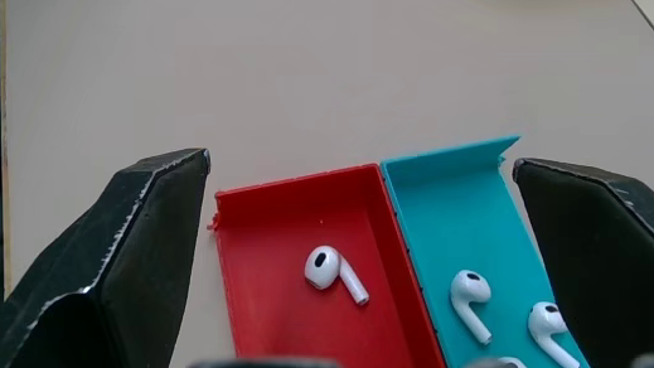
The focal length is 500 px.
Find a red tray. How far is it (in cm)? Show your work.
Pixel: (270, 224)
Edge pixels: (230, 316), (416, 281)
Apparent size = √((416 − 230)² + (316 − 281)²) = 189 px
Real size ≈ 7.6 cm
Depth = focal length × real size / apparent size = 500 × 7.6 / 189 = 20.1 cm
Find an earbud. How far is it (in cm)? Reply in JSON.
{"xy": [545, 322], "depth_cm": 20.4}
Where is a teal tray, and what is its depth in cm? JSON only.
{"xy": [460, 187], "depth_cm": 23.9}
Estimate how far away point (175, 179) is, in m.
0.081
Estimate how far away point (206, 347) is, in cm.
19.6
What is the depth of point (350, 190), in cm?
21.9
